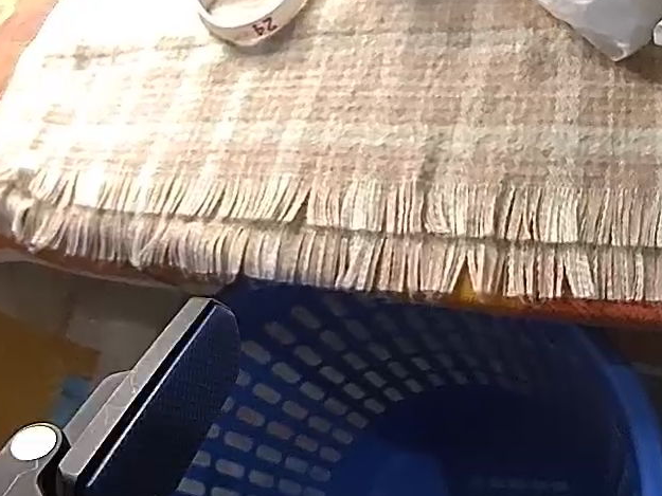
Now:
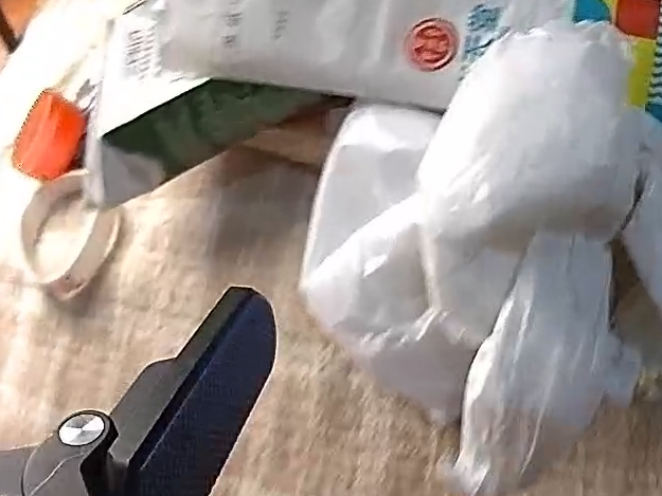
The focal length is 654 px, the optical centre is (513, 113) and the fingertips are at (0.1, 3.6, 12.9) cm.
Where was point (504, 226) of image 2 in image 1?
out of view
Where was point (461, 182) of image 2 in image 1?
out of view
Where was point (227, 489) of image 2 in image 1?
[442, 134]
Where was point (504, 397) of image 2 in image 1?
out of view
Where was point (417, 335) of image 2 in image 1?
out of view
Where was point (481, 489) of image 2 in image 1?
out of view
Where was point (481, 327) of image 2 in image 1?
out of view
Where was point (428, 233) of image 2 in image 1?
out of view
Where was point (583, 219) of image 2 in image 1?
out of view
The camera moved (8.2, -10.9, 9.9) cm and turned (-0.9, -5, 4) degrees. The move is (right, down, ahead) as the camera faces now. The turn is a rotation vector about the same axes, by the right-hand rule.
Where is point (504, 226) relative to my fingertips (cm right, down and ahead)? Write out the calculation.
Match in image 1: out of view, so can't triangulate
Estimated depth ≈ 12.4 cm
Right of the camera = (x - centre x) × depth / focal length = (504 - 513) × 12.4 / 654 = -0.2 cm
Down from the camera = (y - centre y) × depth / focal length = (226 - 113) × 12.4 / 654 = 2.1 cm
Offset = (right, down, depth) - fingertips = (-0.2, 2.1, 12.4) - (0.1, 3.6, 12.9) = (-0.3, -1.5, -0.5) cm
Would the fingertips close on that exact spot? maybe
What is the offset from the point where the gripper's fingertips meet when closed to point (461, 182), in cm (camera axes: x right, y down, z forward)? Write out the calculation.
Match in image 1: out of view, so can't triangulate
Estimated depth ≈ 12.9 cm
Right of the camera = (x - centre x) × depth / focal length = (461 - 513) × 12.9 / 654 = -1.0 cm
Down from the camera = (y - centre y) × depth / focal length = (182 - 113) × 12.9 / 654 = 1.4 cm
Offset = (right, down, depth) - fingertips = (-1.0, 1.4, 12.9) - (0.1, 3.6, 12.9) = (-1.1, -2.2, 0.0) cm
Would the fingertips close on that exact spot? no
